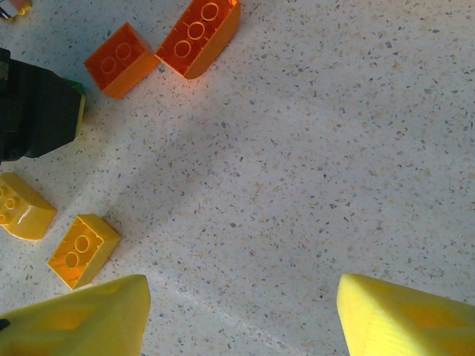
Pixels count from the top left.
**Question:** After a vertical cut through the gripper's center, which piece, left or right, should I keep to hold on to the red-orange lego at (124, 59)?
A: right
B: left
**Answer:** B

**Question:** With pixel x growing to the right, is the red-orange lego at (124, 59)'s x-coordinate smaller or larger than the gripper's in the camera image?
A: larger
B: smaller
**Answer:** B

